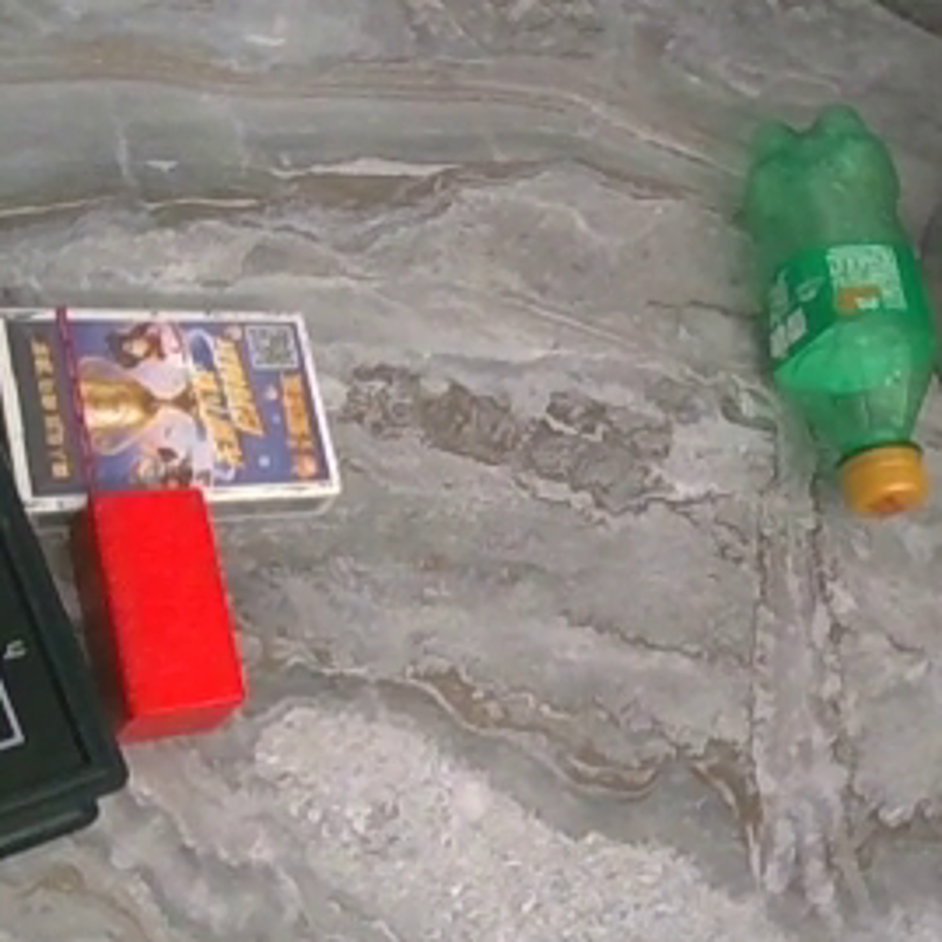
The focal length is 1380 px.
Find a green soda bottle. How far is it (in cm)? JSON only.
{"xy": [845, 302], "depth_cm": 49.8}
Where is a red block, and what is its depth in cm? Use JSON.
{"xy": [159, 618], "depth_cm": 34.6}
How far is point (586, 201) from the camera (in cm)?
52.4
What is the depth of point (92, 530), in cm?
35.0
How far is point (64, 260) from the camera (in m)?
0.403
